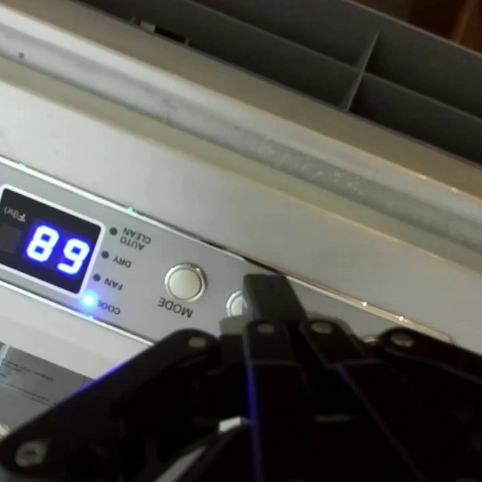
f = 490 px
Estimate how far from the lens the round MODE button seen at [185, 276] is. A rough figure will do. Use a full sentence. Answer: As far as I can tell, the round MODE button seen at [185, 276] is 187 millimeters from the camera.
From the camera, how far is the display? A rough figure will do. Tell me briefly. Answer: From the lens, the display is about 189 millimeters away.
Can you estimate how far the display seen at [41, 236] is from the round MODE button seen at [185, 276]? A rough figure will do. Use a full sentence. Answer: The real-world distance between the round MODE button seen at [185, 276] and the display seen at [41, 236] is approximately 57 millimeters.
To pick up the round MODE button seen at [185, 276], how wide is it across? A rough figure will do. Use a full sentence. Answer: For the round MODE button seen at [185, 276], the width is 15 millimeters.
